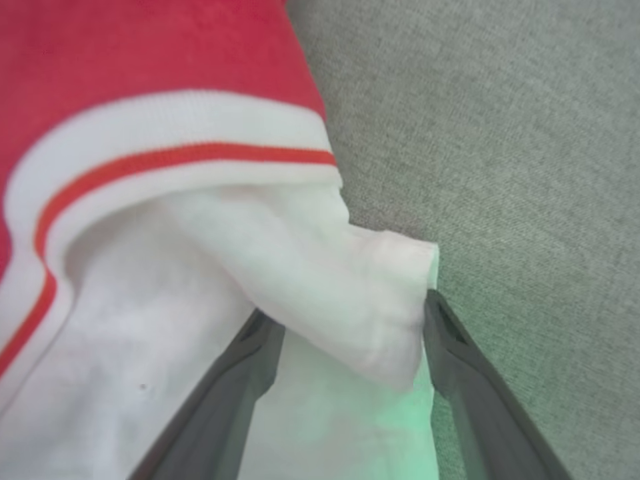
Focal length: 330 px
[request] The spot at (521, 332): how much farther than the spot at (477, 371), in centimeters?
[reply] 3.6
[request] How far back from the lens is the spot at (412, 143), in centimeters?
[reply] 10.4
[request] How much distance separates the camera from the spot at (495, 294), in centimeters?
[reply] 10.4
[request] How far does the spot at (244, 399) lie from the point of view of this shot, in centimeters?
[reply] 7.5
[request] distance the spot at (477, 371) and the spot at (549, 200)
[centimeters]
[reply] 7.4
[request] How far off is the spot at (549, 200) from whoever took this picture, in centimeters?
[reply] 10.8
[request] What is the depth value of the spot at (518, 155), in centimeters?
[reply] 10.8
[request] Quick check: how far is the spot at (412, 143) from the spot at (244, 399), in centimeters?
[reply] 8.7
